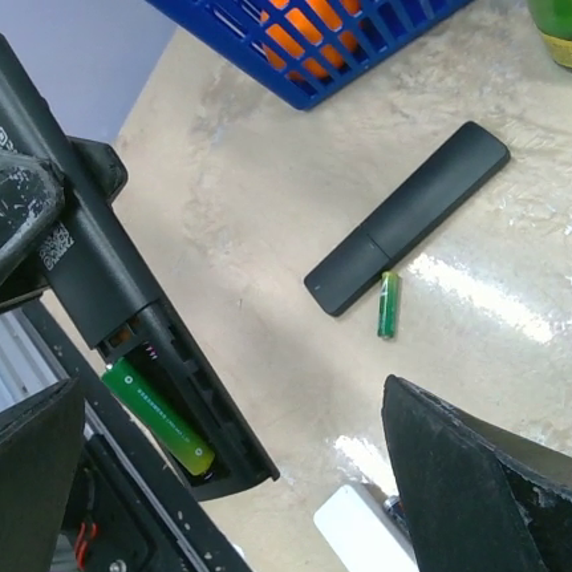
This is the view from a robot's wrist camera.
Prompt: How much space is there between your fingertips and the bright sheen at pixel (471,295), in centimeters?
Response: 22.2cm

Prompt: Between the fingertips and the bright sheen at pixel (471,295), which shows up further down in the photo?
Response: the fingertips

